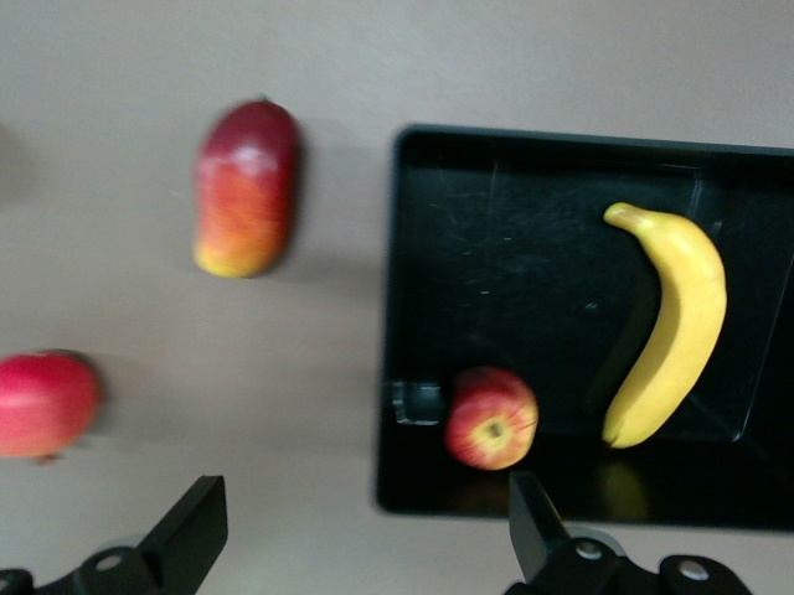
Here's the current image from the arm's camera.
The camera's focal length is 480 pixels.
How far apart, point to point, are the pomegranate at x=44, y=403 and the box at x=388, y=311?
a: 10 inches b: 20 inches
a
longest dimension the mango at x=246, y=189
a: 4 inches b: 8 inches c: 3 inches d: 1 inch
a
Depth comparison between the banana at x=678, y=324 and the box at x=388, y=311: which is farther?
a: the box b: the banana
b
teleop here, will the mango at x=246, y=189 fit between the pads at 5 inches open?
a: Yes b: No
a
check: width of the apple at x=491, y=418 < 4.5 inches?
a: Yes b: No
a
